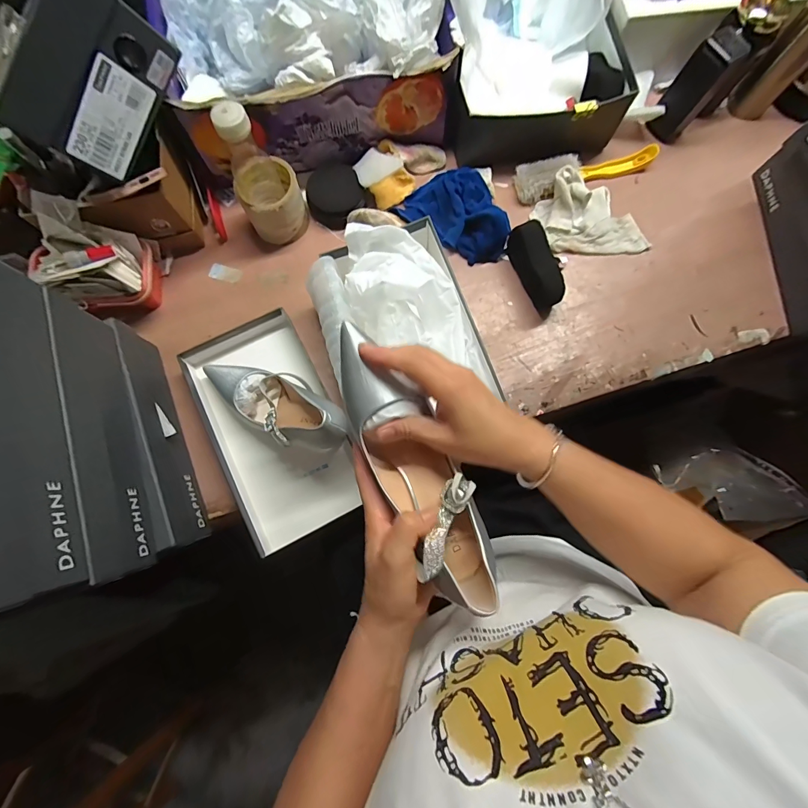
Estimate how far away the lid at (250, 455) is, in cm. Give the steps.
Edge pixels: (232, 330), (315, 531)
Actual size across the view: about 30.4 cm
Size in the image = sqrt((315 - 232)^2 + (531 - 330)^2) = 217 px
Focal length: about 380 px
Depth = focal length * actual size / size in the image = 380 * 30.4 / 217 = 53.2 cm
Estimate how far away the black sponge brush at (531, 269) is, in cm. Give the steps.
Edge pixels: (516, 226), (555, 305)
Actual size across the view: about 13.1 cm
Size in the image = sqrt((555 - 516)^2 + (305 - 226)^2) = 88 px
Depth = focal length * actual size / size in the image = 380 * 13.1 / 88 = 56.6 cm
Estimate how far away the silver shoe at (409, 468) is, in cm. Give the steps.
Edge pixels: (346, 322), (485, 615)
Actual size across the view: about 27.0 cm
Size in the image = sqrt((485 - 346)^2 + (615 - 322)^2) = 324 px
Depth = focal length * actual size / size in the image = 380 * 27.0 / 324 = 31.7 cm
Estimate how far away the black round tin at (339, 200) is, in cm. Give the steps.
Edge pixels: (336, 162), (336, 230)
Actual size across the view: about 10.8 cm
Size in the image = 230 - 162 = 68 px
Depth = focal length * actual size / size in the image = 380 * 10.8 / 68 = 60.4 cm
